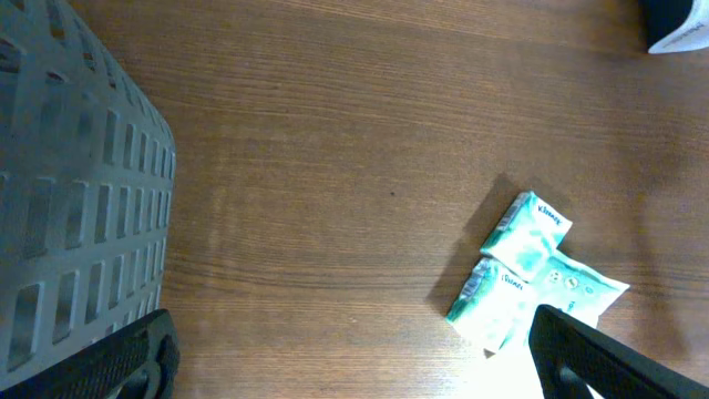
Question: What would you say the width of the snack bag at (523, 242) is?
A: 17 mm B: 9 mm C: 31 mm D: 57 mm
Answer: D

Question: what is distance of the snack bag at (523, 242) to the camera
A: 49 mm B: 94 mm C: 344 mm D: 180 mm
Answer: C

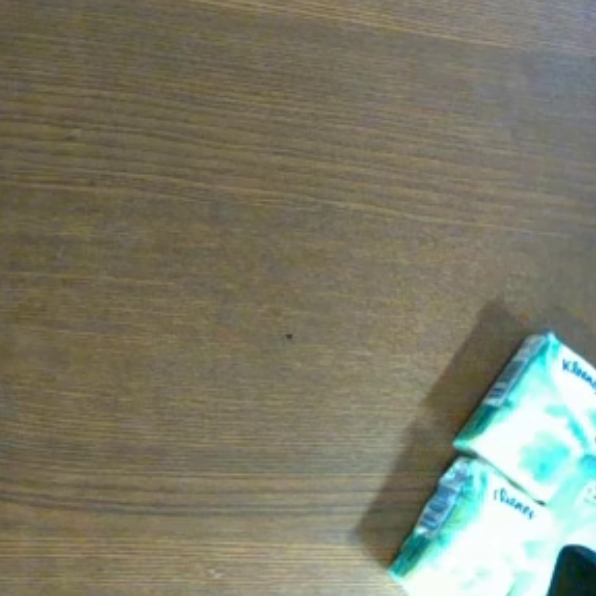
Question: what is distance of the snack bag at (543, 414) to the camera
A: 182 mm B: 344 mm C: 650 mm D: 96 mm
Answer: B

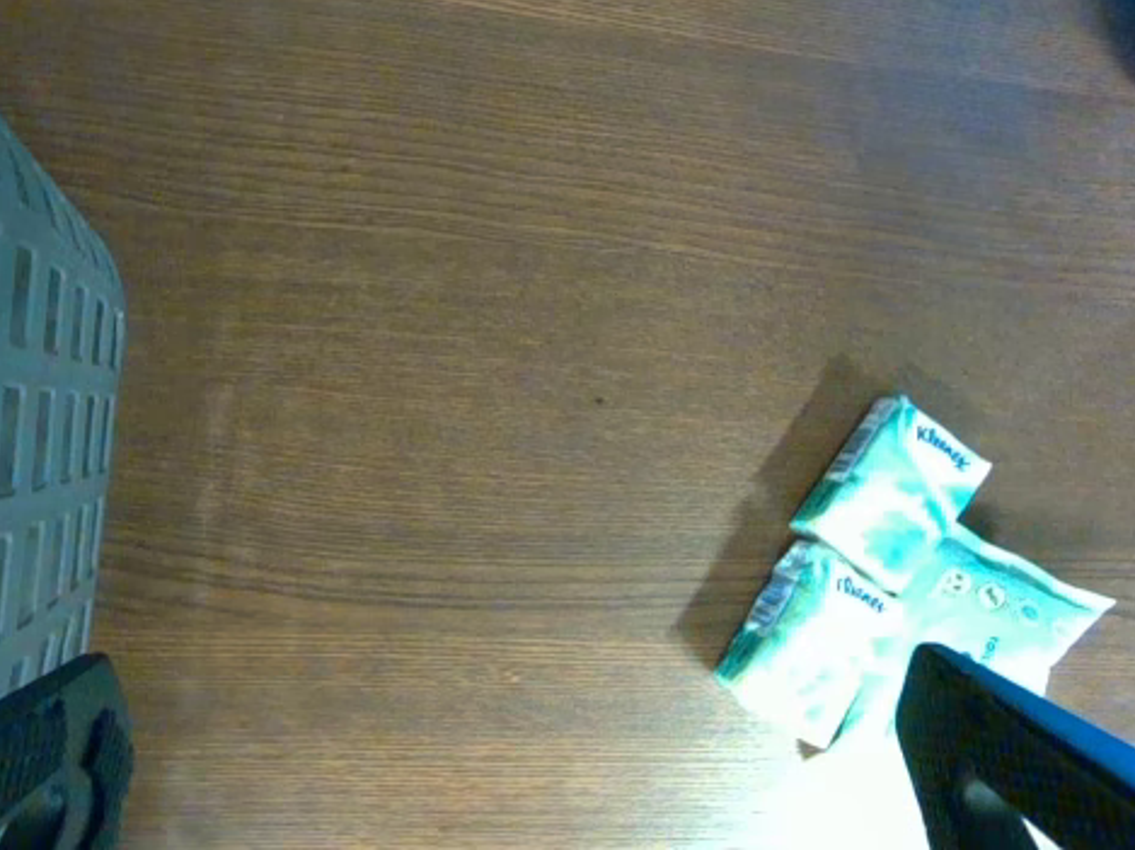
Question: what is distance of the snack bag at (906, 475) to the camera
A: 344 mm B: 166 mm
Answer: A

